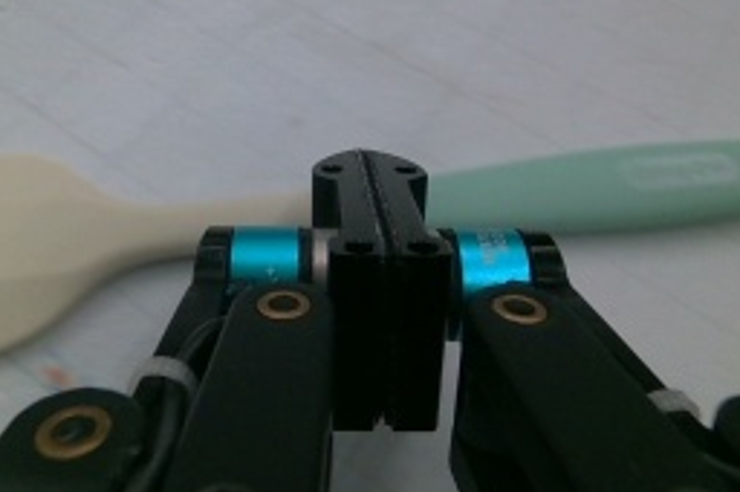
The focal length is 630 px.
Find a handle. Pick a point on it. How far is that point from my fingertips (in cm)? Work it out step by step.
Where the fingertips would meet: pixel (357, 218), depth ≈ 11.4 cm
Handle: pixel (666, 183), depth ≈ 12.5 cm
Ahead = object depth - fingertip depth = 12.5 - 11.4 = 1.1 cm
Right of the fingertips ≈ 6.3 cm
Down from the fingertips ≈ -0.6 cm
Total distance = sqrt(ahead^2 + right^2 + down^2) = sqrt(1.1^2 + 6.3^2 + (-0.6)^2) = 6.4 cm
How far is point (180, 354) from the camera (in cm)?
7.0
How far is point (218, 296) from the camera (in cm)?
7.8
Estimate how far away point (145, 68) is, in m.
0.143
